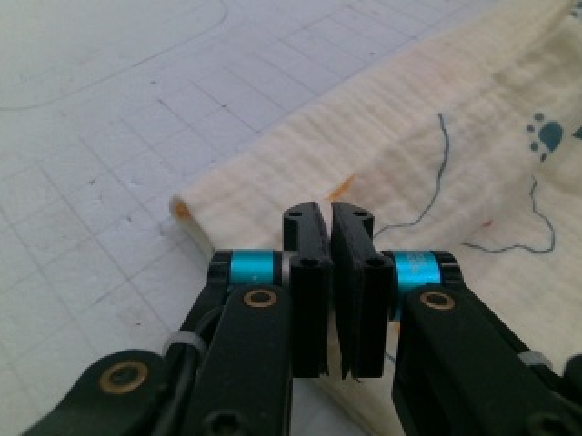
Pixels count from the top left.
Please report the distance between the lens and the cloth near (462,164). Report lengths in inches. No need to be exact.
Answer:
6 in.
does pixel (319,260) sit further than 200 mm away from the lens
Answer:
No.
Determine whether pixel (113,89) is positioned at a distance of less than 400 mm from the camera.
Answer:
Yes.
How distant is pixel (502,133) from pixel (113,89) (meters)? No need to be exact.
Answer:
0.18 m.
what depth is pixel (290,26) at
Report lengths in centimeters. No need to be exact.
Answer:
23 cm.
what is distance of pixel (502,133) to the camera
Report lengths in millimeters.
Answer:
164 mm.
